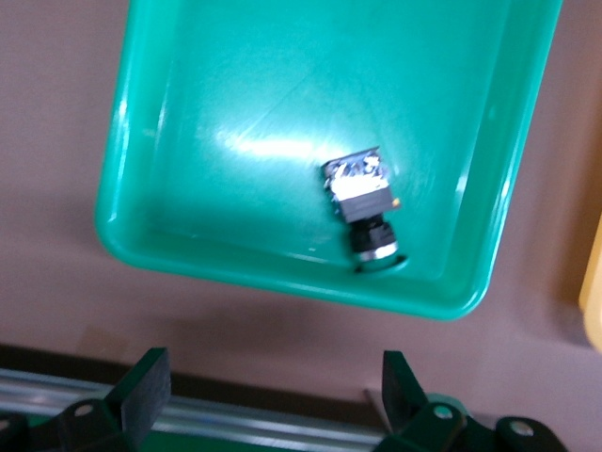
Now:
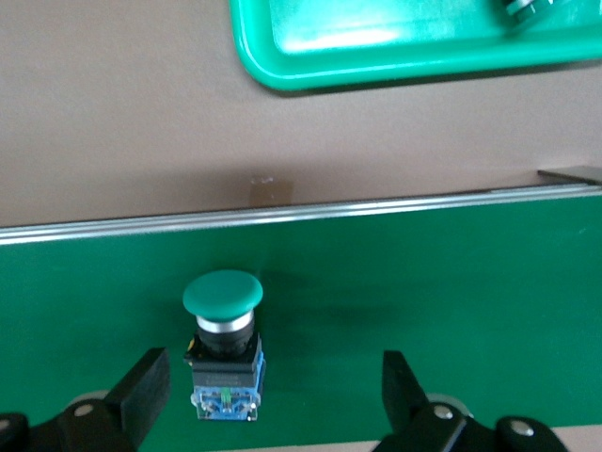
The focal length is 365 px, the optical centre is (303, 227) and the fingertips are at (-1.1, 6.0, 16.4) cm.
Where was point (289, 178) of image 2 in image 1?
[125, 336]
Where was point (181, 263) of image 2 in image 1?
out of view
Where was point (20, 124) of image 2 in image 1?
out of view
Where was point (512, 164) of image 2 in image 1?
[343, 377]
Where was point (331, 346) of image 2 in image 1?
out of view
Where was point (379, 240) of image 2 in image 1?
out of view
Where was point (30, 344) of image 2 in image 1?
out of view
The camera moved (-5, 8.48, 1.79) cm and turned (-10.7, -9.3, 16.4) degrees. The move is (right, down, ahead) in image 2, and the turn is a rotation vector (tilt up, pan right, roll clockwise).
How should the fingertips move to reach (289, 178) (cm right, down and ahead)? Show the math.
Match in image 1: (125, 336)
Lens distortion: small
Without the rotation = (125, 336) rotated by (10.7, 9.3, -16.4) degrees = (223, 295)
Parallax in y = 295 − 178 = 117 px
Pixels from centre = 295 − 227 = 68 px
Depth = (focal length × move down − pixels from centre × move ahead) / parallax = (365 × 8.48 − 68 × 1.79) / 117 = (3095.2 − 121.72) / 117 = 2973.48 / 117 = 25.4 cm
Right of the camera = (x − centre x) × depth / focal length = (289 − 303) × 25.4 / 365 = -1.0 cm
Down from the camera = (y − centre y) × depth / focal length = (178 − 227) × 25.4 / 365 = -3.4 cm
From the fingertips = (right, down, depth) − fingertips = (-1.0, -3.4, 25.4) − (-1.1, 6.0, 16.4) = (0.1, -9.4, 9.0) cm
If I closed now, would that point be between the fingertips? no
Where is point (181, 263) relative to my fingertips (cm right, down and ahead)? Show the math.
Match in image 1: out of view, so can't triangulate
Depth by eye ≈ 19.4 cm
Right of the camera = (x − centre x) × depth / focal length = (181 − 303) × 19.4 / 365 = -6.5 cm
Down from the camera = (y − centre y) × depth / focal length = (263 − 227) × 19.4 / 365 = 1.9 cm
From the fingertips = (right, down, depth) − fingertips = (-6.5, 1.9, 19.4) − (-1.1, 6.0, 16.4) = (-5.4, -4.1, 3.0) cm
If I closed now, would that point be between the fingertips? no
